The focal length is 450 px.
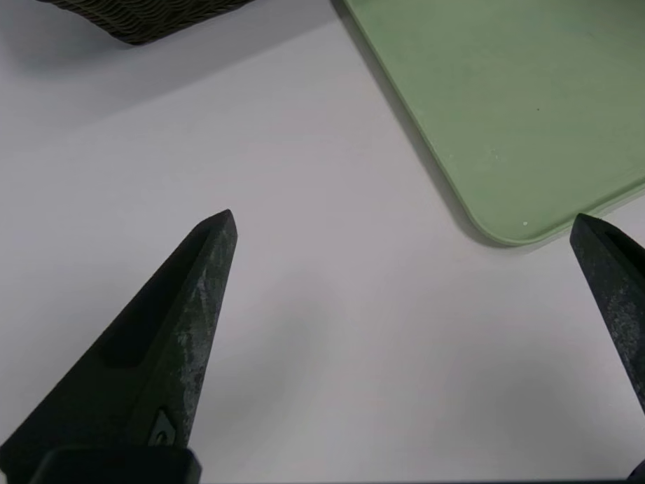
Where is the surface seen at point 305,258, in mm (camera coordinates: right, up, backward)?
(-10, -11, -303)

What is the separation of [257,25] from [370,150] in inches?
5.58

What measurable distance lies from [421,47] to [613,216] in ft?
0.60

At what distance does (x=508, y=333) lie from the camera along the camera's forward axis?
0.893ft

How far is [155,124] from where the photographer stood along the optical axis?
346 millimetres

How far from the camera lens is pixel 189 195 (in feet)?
1.07

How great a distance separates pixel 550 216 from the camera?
286 mm

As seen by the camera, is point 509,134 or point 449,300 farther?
point 509,134

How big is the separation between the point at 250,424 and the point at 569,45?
1.141 feet

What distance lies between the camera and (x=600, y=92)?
30.6 cm

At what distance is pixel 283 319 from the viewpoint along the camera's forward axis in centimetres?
29.4

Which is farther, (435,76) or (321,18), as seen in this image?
(321,18)

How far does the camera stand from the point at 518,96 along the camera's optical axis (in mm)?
313

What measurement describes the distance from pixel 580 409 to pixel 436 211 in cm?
15.0

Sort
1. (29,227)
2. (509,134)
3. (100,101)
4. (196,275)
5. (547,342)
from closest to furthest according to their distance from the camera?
(196,275) < (547,342) < (509,134) < (29,227) < (100,101)

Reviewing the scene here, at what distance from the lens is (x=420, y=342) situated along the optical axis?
0.912 ft

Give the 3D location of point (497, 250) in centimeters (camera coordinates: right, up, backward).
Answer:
(11.6, -0.6, -28.7)
